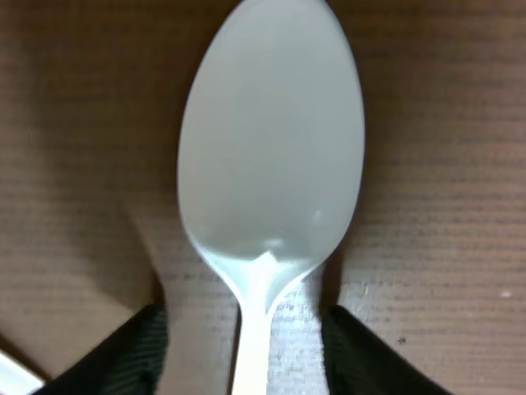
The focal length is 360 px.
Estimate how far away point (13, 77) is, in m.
0.067
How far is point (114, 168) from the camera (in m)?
0.076
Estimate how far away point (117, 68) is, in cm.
6.7
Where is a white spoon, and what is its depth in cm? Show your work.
Position in the image: (272, 153)
Opposite edges: (179, 197), (356, 197)
Span in pixels = 356 - 179 = 177 px
Physical span ~ 3.8 cm
Distance from the camera = focal length * physical span / span in pixels = 360 * 3.8 / 177 = 7.7 cm
